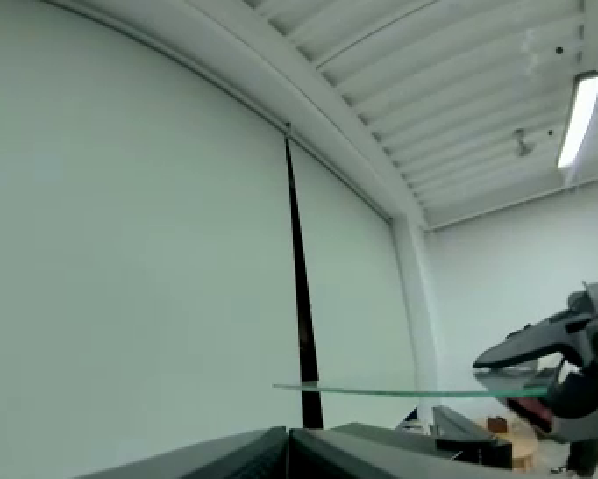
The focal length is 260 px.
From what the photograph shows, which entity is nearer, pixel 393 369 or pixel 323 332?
pixel 323 332

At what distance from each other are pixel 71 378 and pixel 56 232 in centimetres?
37.5

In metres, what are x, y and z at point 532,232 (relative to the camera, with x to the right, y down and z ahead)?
(3.145, -0.243, 2.998)

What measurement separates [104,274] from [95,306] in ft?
0.300

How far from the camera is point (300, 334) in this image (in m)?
1.204

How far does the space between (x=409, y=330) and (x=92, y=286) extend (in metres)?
2.746

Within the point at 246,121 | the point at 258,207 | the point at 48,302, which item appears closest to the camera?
the point at 48,302

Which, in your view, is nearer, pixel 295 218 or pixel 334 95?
pixel 295 218

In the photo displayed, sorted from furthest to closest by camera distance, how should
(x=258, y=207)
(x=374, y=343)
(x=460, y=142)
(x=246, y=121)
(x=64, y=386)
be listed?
(x=460, y=142), (x=374, y=343), (x=246, y=121), (x=258, y=207), (x=64, y=386)

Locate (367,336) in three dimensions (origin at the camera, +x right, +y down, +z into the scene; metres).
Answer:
(0.476, 0.647, 1.695)

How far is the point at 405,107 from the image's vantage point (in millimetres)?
2056

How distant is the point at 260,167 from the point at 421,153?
6.344ft

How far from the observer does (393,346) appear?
2.057 metres

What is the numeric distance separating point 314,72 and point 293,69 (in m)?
0.218

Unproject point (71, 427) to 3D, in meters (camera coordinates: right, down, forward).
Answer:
(-0.541, 0.409, 0.393)

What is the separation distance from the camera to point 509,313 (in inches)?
113.78

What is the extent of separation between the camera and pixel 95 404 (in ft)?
1.525

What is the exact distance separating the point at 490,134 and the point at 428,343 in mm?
2189

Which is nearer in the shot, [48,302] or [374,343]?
[48,302]

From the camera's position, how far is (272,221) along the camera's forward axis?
1308 millimetres

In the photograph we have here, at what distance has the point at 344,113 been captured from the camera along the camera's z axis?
198.2 cm

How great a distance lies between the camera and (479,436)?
32.7 centimetres

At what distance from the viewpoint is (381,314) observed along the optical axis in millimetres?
2022
